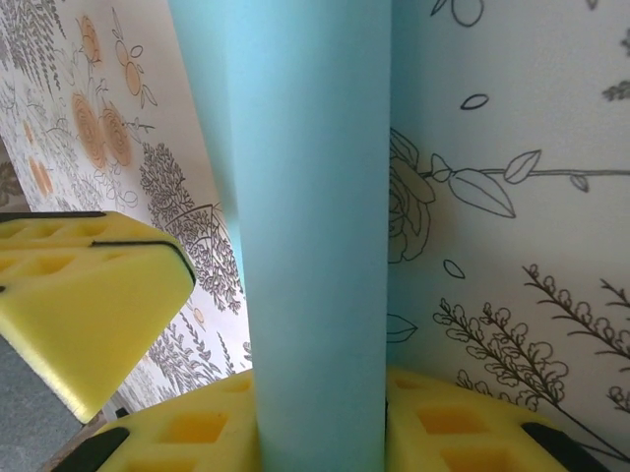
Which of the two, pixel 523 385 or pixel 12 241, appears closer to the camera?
pixel 523 385

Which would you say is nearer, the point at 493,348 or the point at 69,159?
the point at 493,348

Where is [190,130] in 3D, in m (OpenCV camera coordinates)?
(-0.042, -0.034, 0.125)

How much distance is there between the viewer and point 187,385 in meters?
0.234

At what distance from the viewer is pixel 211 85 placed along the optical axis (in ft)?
0.346

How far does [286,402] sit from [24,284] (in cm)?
6.2

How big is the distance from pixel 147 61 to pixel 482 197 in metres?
0.121

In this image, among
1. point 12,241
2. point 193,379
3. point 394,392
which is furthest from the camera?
point 193,379

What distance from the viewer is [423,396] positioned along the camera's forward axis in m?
0.072

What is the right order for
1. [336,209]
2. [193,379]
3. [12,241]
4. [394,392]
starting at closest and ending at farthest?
[336,209] < [394,392] < [12,241] < [193,379]

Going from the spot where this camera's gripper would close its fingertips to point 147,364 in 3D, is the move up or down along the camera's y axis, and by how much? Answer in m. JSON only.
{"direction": "down", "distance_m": 0.064}

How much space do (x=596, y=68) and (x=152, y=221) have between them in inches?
6.84

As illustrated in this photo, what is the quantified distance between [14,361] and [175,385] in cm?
19.4

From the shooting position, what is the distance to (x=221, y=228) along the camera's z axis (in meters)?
0.132

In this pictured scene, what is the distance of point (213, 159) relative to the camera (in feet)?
0.391

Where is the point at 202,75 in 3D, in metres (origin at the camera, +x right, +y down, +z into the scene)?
(-0.033, -0.045, 0.108)

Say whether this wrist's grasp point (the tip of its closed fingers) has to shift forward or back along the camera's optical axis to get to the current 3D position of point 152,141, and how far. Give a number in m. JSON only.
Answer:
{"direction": "forward", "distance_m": 0.056}

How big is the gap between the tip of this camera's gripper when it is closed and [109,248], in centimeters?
6.2

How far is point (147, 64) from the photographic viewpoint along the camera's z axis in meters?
0.131

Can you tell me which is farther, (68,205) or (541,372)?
(68,205)

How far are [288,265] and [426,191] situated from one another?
0.031 metres

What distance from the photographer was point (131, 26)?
130 mm

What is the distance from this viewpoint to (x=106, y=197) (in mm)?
221

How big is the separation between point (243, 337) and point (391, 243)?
91mm

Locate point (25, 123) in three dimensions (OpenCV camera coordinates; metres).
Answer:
(-0.248, -0.095, 0.321)

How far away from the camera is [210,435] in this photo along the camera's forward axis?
0.069 metres

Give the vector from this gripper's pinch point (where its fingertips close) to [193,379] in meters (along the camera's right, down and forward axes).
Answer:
(-0.072, 0.047, 0.126)
